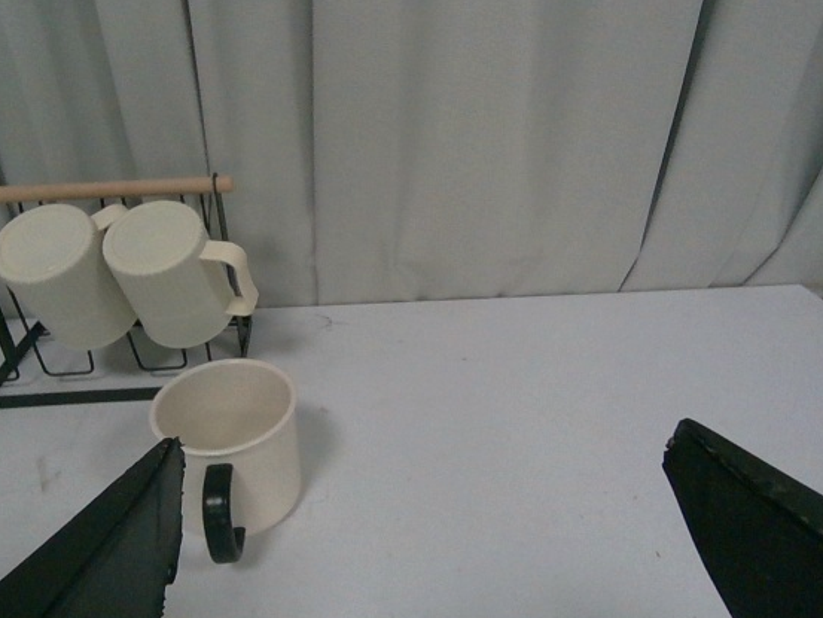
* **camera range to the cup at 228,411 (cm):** 43.9
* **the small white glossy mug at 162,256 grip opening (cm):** 8.4
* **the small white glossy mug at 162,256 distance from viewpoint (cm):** 42.4
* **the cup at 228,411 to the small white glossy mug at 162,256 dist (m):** 0.122
